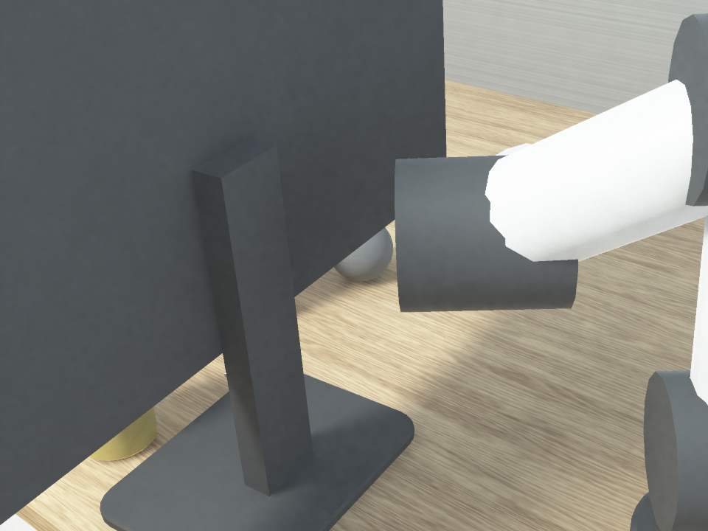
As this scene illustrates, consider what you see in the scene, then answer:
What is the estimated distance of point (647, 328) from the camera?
941mm

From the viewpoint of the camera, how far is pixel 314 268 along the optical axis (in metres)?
0.79

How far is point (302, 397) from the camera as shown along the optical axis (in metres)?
0.77

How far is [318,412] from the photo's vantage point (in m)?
0.85

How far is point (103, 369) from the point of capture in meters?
0.63

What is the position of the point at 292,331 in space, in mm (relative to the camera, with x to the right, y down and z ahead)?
(-45, 48, 741)

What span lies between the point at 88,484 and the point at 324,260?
26.1 cm

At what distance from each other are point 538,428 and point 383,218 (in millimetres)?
216

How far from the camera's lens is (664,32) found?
125.3cm

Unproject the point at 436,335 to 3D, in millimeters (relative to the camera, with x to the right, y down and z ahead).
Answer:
(77, 66, 954)

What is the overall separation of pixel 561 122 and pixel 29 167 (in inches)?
36.95

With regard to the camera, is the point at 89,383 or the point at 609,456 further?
the point at 609,456

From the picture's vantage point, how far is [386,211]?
0.86 metres

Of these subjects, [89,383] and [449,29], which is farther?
[449,29]

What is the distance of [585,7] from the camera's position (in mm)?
1309

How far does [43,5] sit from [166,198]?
15.1 cm

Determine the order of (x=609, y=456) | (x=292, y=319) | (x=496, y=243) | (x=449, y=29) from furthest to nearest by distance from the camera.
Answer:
(x=449, y=29), (x=609, y=456), (x=292, y=319), (x=496, y=243)

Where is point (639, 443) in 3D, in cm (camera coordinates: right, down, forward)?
(22.8, 14.2, 80.8)

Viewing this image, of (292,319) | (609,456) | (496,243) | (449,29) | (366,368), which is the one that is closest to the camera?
(496,243)

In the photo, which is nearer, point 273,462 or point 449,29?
point 273,462

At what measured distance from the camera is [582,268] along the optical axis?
103.7cm

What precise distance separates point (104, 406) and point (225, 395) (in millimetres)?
251

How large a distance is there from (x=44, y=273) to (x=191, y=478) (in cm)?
28.2
